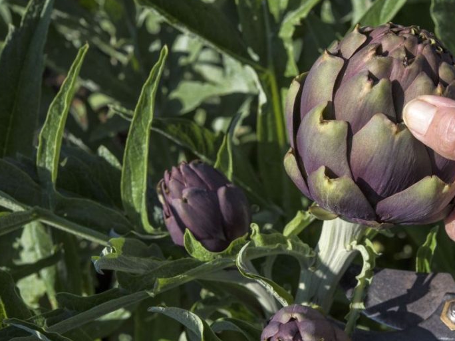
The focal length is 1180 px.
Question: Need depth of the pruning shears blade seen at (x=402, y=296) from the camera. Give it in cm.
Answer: 59.6 cm or so.

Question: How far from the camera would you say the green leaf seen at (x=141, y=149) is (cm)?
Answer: About 61.5 cm from the camera.

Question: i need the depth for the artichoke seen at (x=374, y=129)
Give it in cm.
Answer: Roughly 51.1 cm.

